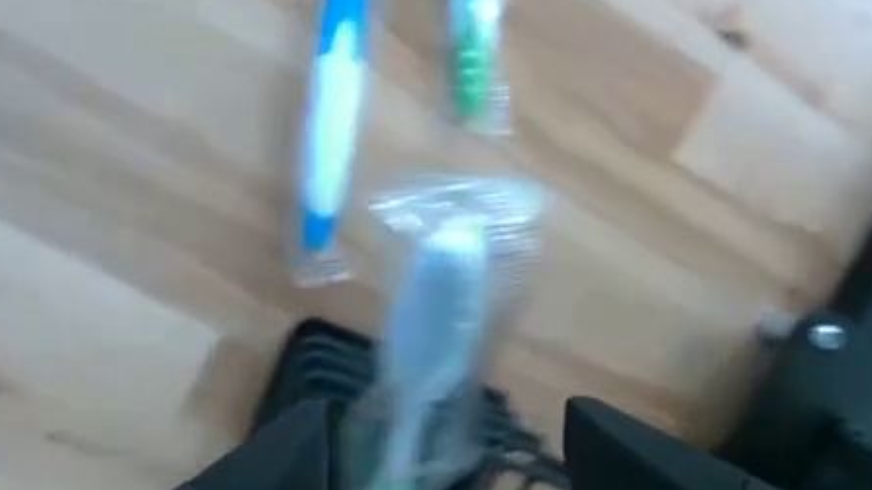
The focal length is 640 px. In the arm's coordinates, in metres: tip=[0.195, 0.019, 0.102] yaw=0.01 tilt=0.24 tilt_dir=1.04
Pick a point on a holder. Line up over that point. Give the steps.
Holder: pixel (328, 359)
Spot straight below the gripper: (386, 314)
Gap right in the picture ≈ -0.021 m
Gap up in the picture ≈ -0.013 m
Picture right, in the arm's axes = (cos(yaw), sin(yaw)) = (cos(0.01), sin(0.01)) = (1.000, 0.010)
Picture up, in the arm's axes = (-sin(yaw), cos(yaw)) = (-0.010, 1.000)
Move = gap right × picture right + gap up × picture up = -0.021 × (1.000, 0.010) + (-0.013) × (-0.010, 1.000) = (-0.021, -0.013) m
New position = tip + move = (0.195, 0.019) + (-0.021, -0.013) = (0.174, 0.006) m
Length of the move = √((-0.021)² + (-0.013)²) = 0.025 m
Lined up before the move (within 0.02 m)? 0.025 ≥ 0.02, so no
